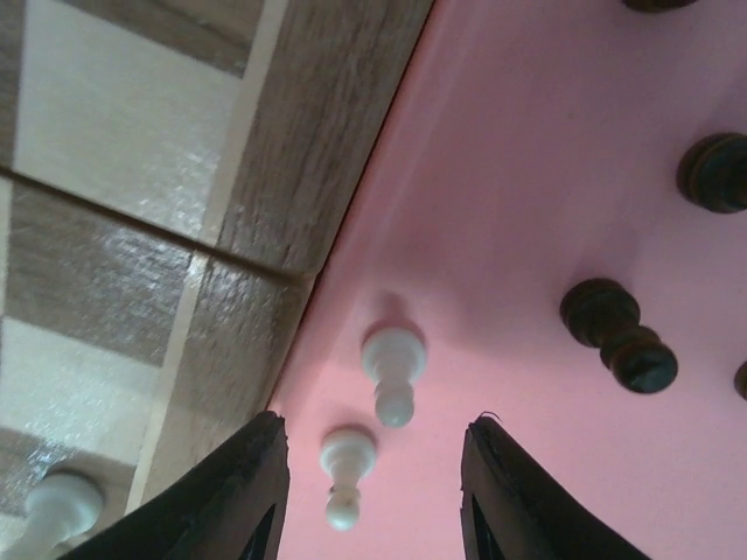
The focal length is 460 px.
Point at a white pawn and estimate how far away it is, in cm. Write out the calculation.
Location: (348, 449)
Edge pixels: (348, 429), (348, 529)
Span in the image = 529 − 429 = 100 px
True span ≈ 2.4 cm
Distance from the camera = focal length × true span ÷ span in the image = 460 × 2.4 ÷ 100 = 11.0 cm
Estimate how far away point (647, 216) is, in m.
0.098
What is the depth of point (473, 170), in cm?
9.4
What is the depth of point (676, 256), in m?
0.101
